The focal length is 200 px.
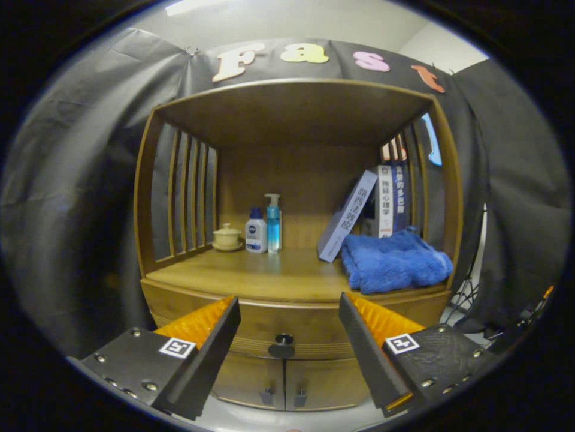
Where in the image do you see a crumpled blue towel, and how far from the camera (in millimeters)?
(394, 261), 244 millimeters

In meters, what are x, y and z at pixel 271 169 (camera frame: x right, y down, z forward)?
(-0.052, -0.168, 0.601)

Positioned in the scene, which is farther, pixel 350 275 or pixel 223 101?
pixel 223 101

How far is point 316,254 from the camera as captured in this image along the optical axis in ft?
1.649

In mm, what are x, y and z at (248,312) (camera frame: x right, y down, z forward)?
(-56, 156, 244)

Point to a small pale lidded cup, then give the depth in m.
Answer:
(227, 237), 0.517 m

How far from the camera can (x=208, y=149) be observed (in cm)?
53.5

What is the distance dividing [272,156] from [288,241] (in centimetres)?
31.3

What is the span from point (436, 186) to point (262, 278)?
74.2 centimetres

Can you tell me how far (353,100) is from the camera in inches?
11.89

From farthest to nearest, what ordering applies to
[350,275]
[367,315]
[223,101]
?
[223,101] → [350,275] → [367,315]

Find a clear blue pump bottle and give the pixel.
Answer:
(274,222)

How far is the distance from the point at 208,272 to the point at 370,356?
355 mm

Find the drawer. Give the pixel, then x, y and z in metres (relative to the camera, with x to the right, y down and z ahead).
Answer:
(256, 327), at (-0.047, 0.187, 0.243)

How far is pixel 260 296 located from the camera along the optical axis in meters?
0.261

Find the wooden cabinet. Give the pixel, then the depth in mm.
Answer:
[448, 178], 230 mm

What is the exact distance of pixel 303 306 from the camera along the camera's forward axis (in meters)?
0.238

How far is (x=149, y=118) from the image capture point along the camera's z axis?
285mm

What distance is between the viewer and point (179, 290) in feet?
0.866

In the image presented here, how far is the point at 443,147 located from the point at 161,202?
867mm

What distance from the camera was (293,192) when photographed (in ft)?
1.961

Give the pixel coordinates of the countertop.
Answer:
(262,275)

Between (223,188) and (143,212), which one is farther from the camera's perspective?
(223,188)
